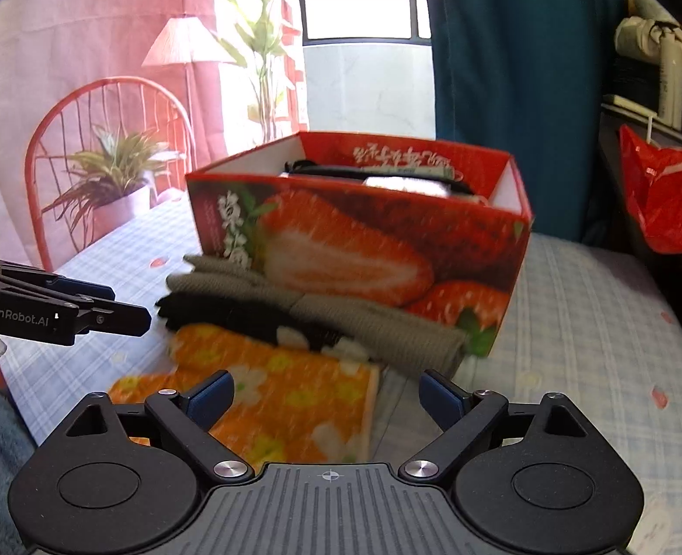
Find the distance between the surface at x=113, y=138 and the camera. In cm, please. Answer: Around 47.7 cm.
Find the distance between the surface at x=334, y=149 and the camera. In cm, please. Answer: Around 44.6 cm.
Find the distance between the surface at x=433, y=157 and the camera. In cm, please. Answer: Around 39.2 cm.
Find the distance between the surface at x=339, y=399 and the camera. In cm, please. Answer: Around 19.8 cm.
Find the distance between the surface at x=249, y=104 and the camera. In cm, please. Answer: Around 79.8 cm.
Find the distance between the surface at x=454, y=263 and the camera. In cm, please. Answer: Around 21.8 cm.
